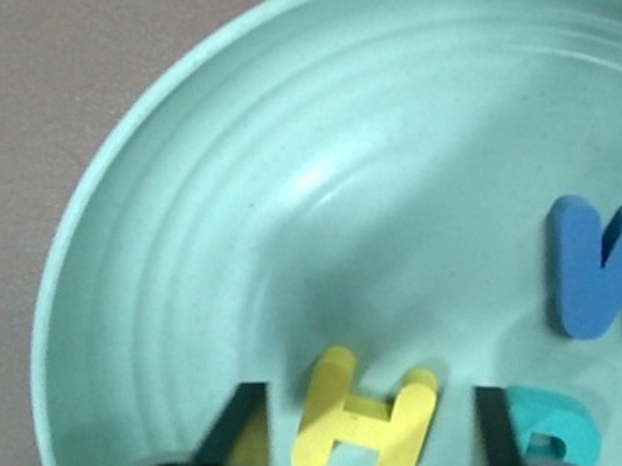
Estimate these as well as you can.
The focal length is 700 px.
Query: To keep a napkin apart from the blue zigzag letter, which side of the photo, right or left, should it be placed on? Format: JSON
Result: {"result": "left"}
Query: Would the blue zigzag letter be left of centre in a horizontally flipped copy of this image? Format: JSON
Result: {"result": "yes"}
